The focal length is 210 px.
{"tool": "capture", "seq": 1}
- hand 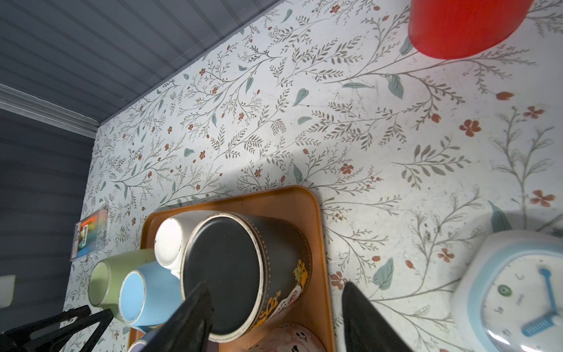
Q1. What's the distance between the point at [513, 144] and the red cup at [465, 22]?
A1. Approx. 11.8 cm.

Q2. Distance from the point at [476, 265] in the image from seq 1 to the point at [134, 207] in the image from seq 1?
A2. Approx. 59.1 cm.

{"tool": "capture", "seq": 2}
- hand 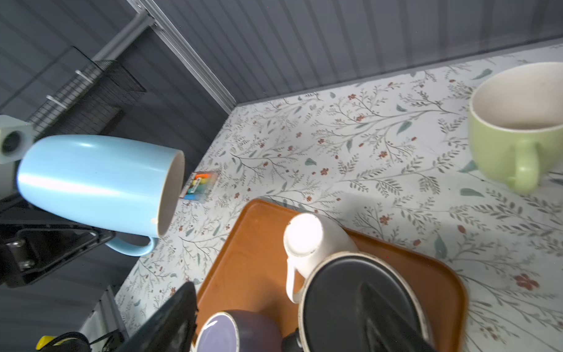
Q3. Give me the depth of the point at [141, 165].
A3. Approx. 17.5 cm.

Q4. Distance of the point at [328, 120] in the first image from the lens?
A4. Approx. 29.6 cm.

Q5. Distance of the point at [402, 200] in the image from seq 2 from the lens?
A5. Approx. 31.0 cm.

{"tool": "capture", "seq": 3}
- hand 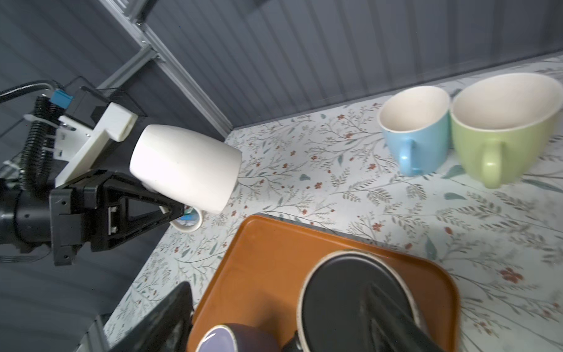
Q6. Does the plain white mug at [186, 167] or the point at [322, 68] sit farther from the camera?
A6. The point at [322, 68].

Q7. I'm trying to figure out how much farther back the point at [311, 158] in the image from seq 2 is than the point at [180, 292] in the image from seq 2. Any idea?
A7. Approx. 37.3 cm.

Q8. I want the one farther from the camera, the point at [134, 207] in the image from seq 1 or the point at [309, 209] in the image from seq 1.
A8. The point at [134, 207] in the image from seq 1.

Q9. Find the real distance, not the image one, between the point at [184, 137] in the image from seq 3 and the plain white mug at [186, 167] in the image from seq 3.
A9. Approx. 3.1 cm.

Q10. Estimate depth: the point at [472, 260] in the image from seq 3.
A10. Approx. 24.3 cm.

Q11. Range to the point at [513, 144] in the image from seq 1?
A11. Approx. 20.1 cm.

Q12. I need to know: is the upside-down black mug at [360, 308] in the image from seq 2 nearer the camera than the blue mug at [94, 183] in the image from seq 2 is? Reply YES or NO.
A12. YES.

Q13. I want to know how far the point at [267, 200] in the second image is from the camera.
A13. Approx. 46.0 cm.

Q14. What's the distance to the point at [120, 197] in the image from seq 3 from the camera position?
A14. Approx. 21.0 cm.

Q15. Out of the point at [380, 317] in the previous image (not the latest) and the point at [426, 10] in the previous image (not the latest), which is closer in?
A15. The point at [380, 317] in the previous image (not the latest).

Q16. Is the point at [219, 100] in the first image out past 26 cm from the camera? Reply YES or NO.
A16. YES.

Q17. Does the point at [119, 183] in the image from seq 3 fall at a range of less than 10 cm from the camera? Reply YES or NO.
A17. NO.

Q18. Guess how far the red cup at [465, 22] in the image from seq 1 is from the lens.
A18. Approx. 19.9 cm.

